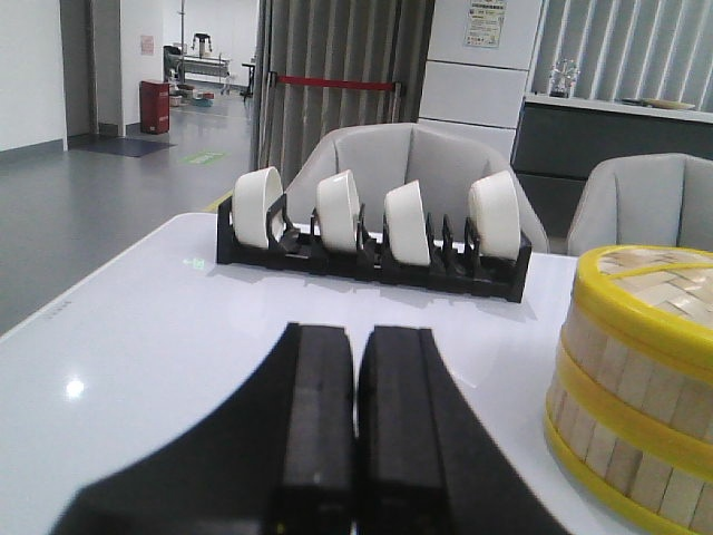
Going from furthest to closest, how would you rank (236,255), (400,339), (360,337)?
(236,255) → (360,337) → (400,339)

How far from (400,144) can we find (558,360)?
2.273 ft

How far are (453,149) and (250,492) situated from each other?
1.013 m

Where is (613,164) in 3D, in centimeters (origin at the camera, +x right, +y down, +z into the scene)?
(50.1, -15.4, 107.8)

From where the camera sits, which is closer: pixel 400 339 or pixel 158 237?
pixel 400 339

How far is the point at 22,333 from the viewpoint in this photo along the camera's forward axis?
512 millimetres

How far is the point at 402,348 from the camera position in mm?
104

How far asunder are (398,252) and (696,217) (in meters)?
0.693

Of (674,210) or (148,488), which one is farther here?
(674,210)

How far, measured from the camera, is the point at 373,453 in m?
0.078

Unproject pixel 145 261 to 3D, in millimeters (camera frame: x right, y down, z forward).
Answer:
(-273, 24, 706)

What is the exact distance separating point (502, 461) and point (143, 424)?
0.393 meters

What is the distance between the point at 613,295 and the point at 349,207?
15.10 inches

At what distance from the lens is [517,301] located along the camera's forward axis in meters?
0.702

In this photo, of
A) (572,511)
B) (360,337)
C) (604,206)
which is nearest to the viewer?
(572,511)

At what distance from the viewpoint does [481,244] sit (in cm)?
70.4

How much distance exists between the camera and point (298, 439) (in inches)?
3.08

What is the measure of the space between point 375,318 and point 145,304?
0.252m

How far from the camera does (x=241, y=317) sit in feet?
1.933

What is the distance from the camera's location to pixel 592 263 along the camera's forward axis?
43.0 centimetres

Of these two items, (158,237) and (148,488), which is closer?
(148,488)

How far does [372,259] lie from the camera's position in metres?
0.724

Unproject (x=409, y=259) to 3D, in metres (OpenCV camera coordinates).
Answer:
(0.067, 0.021, 0.703)
